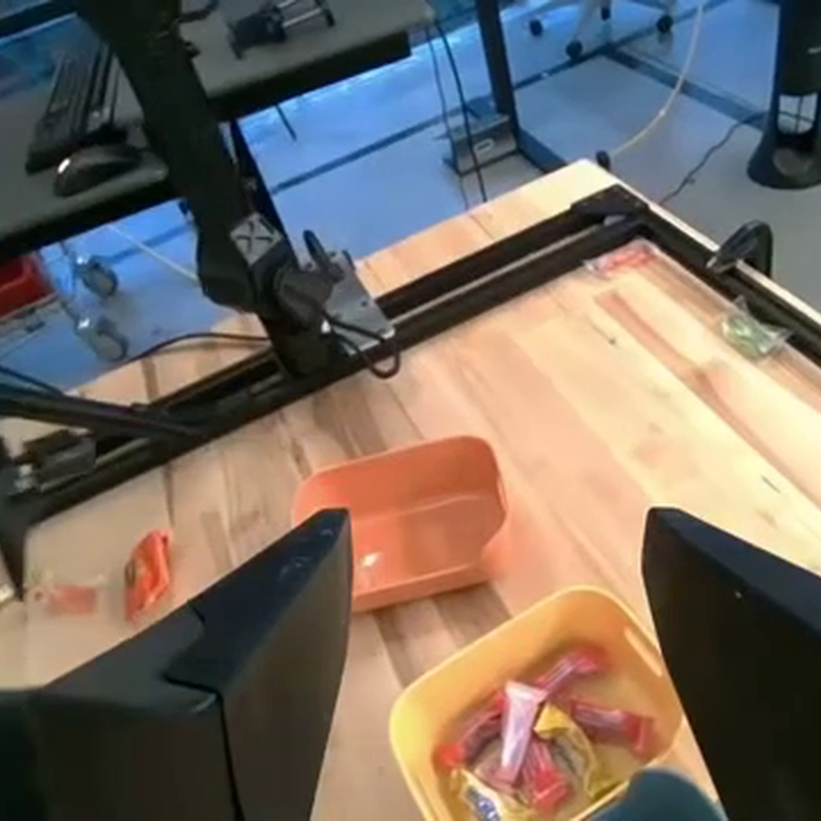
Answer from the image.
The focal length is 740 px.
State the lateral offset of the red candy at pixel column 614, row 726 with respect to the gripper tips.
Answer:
9cm to the right
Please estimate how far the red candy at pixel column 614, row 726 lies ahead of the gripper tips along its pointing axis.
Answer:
roughly 24cm
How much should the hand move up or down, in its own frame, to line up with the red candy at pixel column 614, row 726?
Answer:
27cm down
